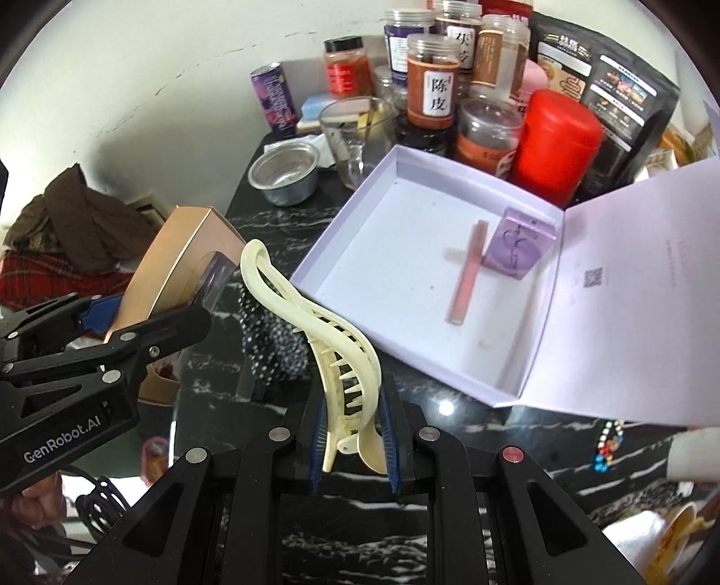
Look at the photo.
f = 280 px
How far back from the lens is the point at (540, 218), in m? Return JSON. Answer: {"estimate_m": 0.264}
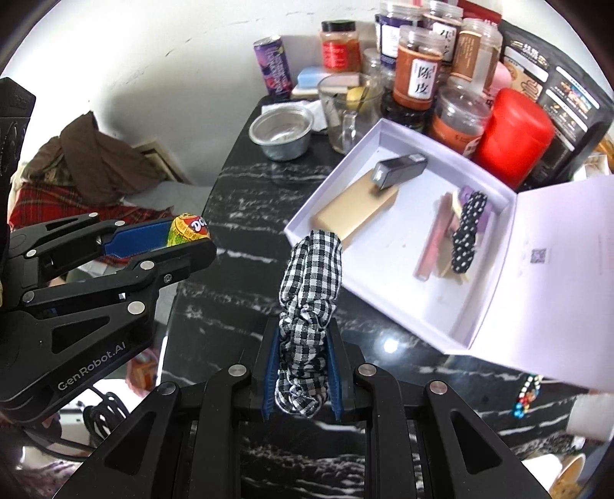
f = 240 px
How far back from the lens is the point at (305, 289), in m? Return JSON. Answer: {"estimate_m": 0.109}
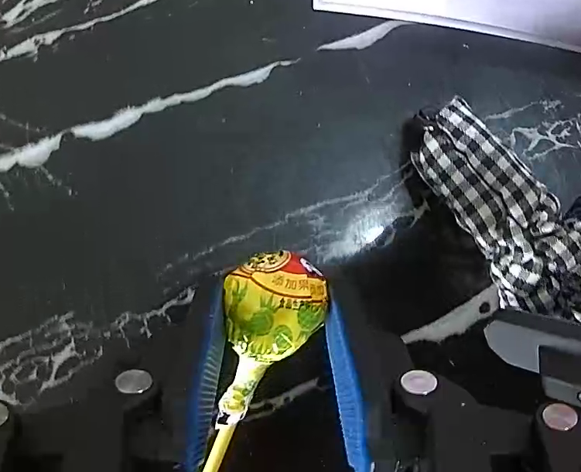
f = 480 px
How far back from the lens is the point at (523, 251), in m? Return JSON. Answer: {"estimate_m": 0.119}
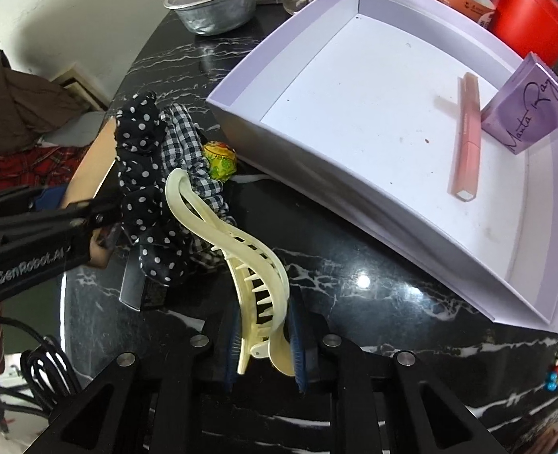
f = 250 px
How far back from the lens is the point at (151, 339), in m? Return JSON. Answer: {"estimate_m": 0.139}
